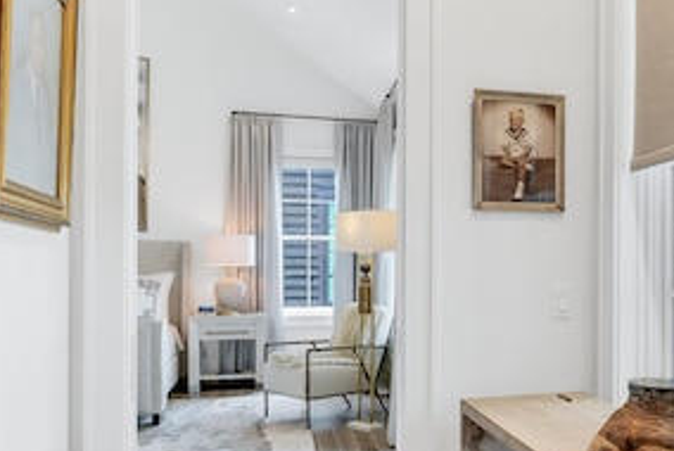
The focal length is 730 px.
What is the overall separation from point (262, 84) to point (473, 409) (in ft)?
20.5

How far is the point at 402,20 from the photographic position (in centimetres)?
234

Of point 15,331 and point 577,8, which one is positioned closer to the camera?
point 15,331

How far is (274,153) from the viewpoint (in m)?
7.78

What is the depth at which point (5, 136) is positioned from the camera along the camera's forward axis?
1.62 metres

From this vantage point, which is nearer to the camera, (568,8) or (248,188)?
(568,8)

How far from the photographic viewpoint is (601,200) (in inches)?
89.7

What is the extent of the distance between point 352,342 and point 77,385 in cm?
366

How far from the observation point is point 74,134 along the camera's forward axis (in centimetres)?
220

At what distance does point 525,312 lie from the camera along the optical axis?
2.29 meters

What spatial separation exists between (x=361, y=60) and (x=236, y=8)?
166cm

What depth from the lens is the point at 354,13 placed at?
606cm

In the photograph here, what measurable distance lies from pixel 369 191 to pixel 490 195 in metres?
5.49

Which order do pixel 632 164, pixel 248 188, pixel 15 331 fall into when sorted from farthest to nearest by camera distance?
pixel 248 188
pixel 632 164
pixel 15 331

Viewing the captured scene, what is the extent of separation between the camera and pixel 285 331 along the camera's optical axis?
7.67 m

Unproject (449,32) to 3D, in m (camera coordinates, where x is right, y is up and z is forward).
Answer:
(0.36, 0.60, 2.32)

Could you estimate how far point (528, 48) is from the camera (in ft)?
7.68

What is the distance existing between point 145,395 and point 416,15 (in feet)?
13.1

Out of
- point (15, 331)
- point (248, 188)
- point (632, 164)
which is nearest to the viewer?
point (15, 331)

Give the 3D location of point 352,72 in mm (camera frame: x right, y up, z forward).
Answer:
(199, 1473, 7359)

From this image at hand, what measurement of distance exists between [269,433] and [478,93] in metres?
3.58

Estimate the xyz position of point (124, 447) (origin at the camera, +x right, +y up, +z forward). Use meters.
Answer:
(-0.58, -0.63, 2.19)
